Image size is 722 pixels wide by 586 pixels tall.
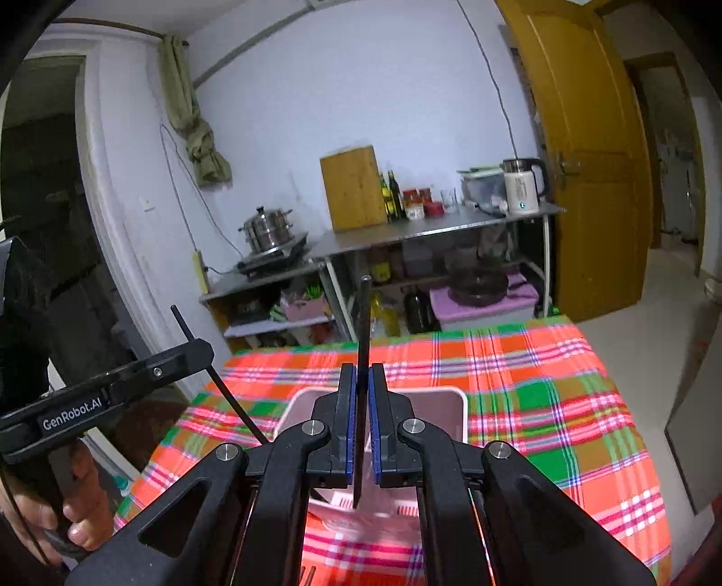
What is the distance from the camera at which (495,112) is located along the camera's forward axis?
1.135m

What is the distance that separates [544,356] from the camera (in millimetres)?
359

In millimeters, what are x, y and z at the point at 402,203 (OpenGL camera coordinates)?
(235, 531, -1420)

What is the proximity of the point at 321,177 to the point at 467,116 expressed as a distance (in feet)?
2.959

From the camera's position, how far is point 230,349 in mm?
1494

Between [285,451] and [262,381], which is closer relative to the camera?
[285,451]

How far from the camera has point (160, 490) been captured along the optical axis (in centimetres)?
27.9

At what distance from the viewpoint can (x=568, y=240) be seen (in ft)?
3.469

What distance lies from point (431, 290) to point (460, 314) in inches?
11.97

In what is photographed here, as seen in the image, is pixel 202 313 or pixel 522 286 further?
pixel 202 313

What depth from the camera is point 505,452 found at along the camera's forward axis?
0.206 feet

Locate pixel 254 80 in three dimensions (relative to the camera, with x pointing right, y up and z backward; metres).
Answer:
(-0.628, 1.336, -1.184)

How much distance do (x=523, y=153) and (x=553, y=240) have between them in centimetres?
55.4

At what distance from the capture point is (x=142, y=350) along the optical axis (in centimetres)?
156.9

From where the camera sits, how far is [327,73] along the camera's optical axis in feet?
3.787

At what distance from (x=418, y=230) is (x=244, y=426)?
3.337 ft

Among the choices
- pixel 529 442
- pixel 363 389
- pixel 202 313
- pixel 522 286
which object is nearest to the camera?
pixel 363 389

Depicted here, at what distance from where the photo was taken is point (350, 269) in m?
1.505

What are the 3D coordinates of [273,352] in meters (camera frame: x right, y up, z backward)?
(-0.192, -0.112, -0.598)

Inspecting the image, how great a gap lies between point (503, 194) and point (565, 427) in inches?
47.14

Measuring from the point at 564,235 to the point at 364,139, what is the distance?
1154 mm

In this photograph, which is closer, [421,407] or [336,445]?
[336,445]

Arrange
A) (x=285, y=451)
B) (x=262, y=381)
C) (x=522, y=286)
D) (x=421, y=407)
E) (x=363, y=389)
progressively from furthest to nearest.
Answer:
1. (x=522, y=286)
2. (x=262, y=381)
3. (x=421, y=407)
4. (x=363, y=389)
5. (x=285, y=451)
